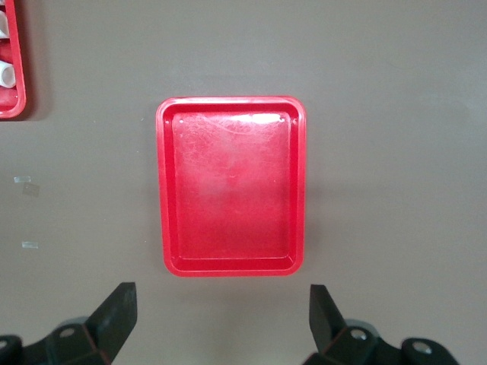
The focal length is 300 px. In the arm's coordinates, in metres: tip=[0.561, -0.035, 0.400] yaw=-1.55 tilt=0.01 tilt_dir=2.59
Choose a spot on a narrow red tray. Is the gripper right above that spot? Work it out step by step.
Narrow red tray: pixel (230, 185)
Spot straight below the gripper: (238, 189)
Gap right in the image ≈ -0.016 m
Gap up in the image ≈ 0.008 m
Image right, in the arm's axes = (cos(yaw), sin(yaw)) = (cos(-1.55), sin(-1.55)) = (0.021, -1.000)
Image up, in the arm's axes = (-sin(yaw), cos(yaw)) = (1.000, 0.021)
Move = gap right × image right + gap up × image up = -0.016 × (0.021, -1.000) + 0.008 × (1.000, 0.021) = (0.008, 0.016) m
Goal = tip + move = (0.561, -0.035) + (0.008, 0.016) = (0.569, -0.019) m
Distance to move = √(0.008² + 0.016²) = 0.018 m
Lined up (within 0.02 m)? 0.018 < 0.02, so yes
